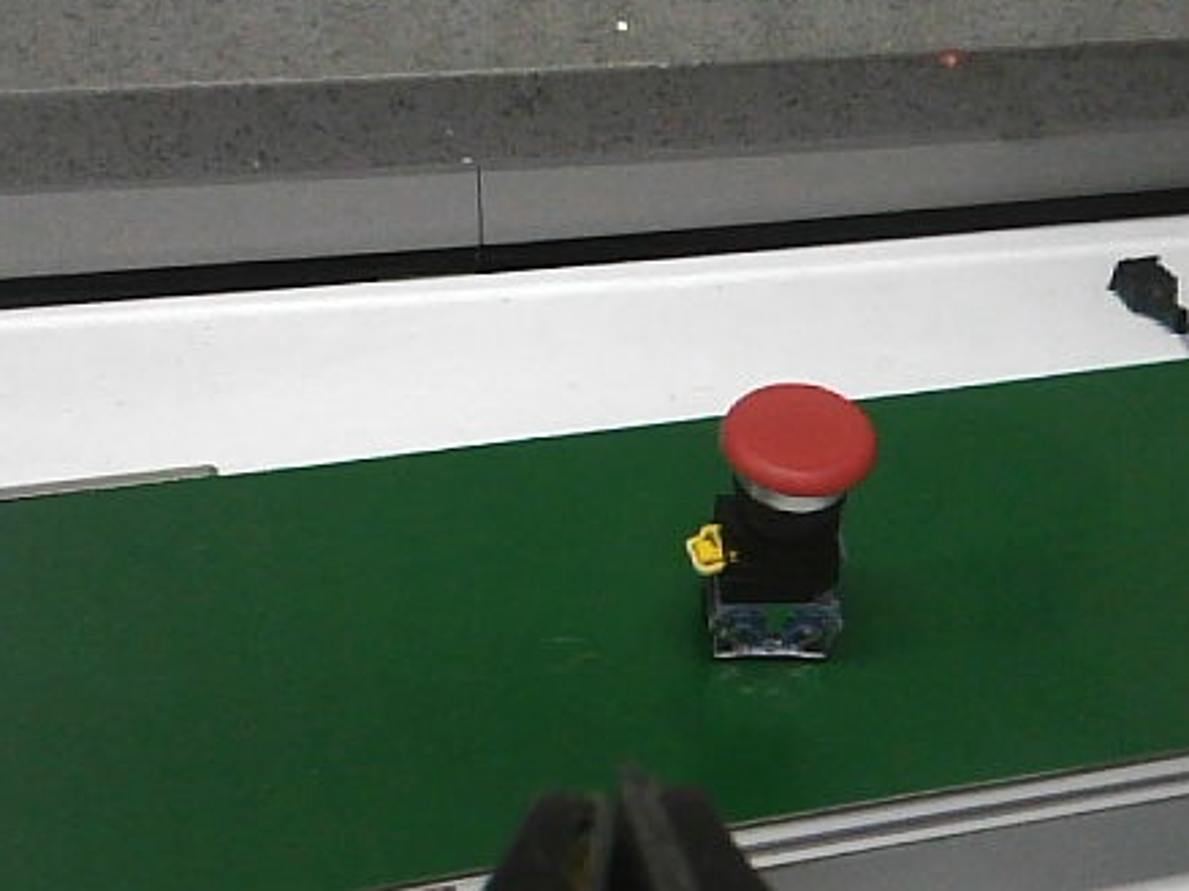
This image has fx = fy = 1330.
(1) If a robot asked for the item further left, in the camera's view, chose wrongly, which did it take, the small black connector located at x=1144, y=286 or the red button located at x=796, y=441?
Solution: the small black connector
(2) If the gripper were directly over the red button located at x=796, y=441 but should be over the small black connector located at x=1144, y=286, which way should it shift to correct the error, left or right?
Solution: right
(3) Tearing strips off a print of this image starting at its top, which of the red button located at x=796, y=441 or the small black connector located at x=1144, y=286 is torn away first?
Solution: the small black connector
